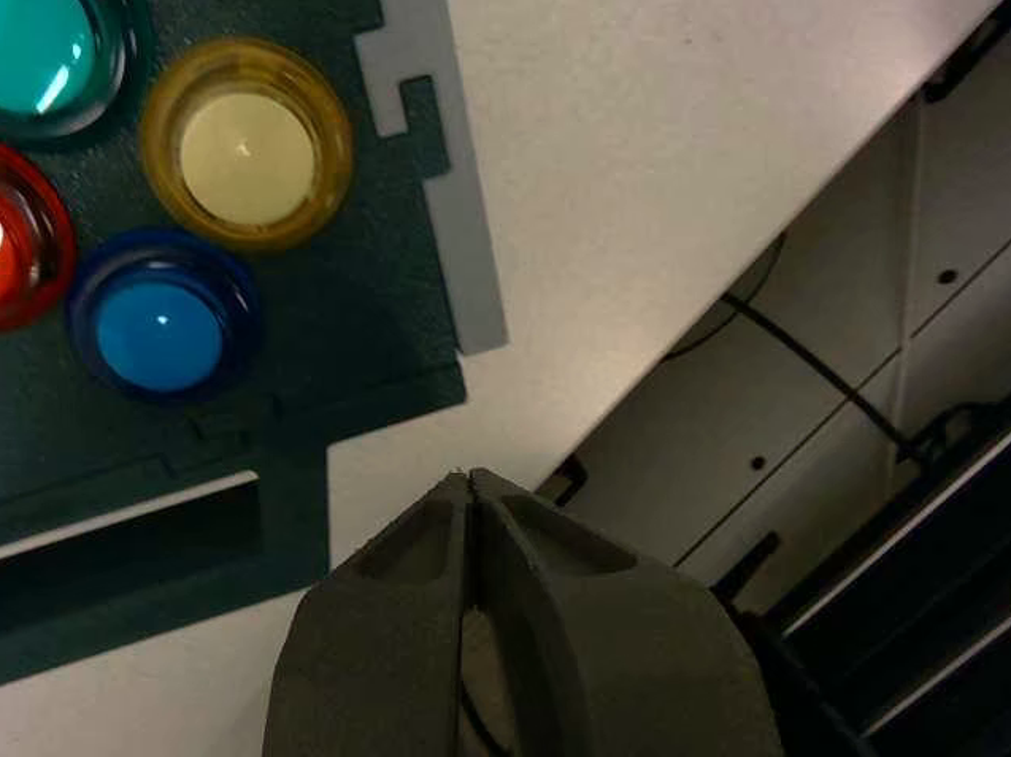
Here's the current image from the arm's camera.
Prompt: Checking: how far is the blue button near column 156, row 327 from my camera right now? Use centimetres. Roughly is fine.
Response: Roughly 12 cm

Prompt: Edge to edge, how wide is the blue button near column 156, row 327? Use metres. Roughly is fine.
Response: Roughly 0.02 m

